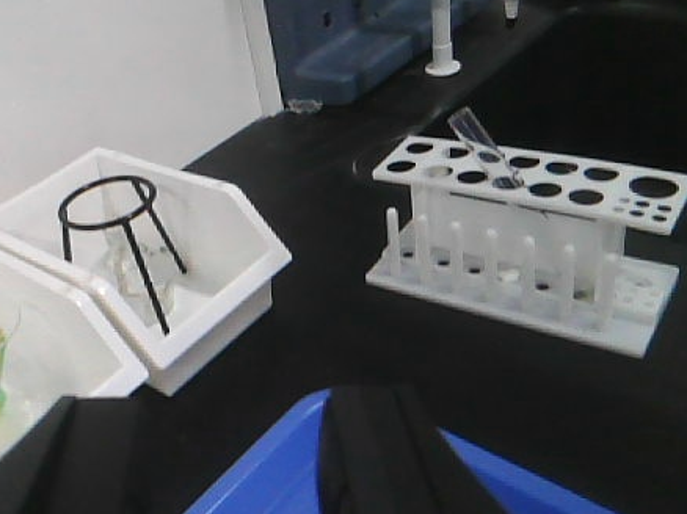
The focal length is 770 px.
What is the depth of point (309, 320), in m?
0.652
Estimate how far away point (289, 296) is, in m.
0.684
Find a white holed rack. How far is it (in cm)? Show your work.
Position in the image: (527, 256)
Edge pixels: (508, 320), (538, 151)
Size in pixels = sqrt((538 - 508)^2 + (320 - 151)^2) = 172 px
Actual size ≈ 13.6 cm
Depth = focal length * actual size / size in pixels = 770 * 13.6 / 172 = 60.9 cm
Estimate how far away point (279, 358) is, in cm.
62.2
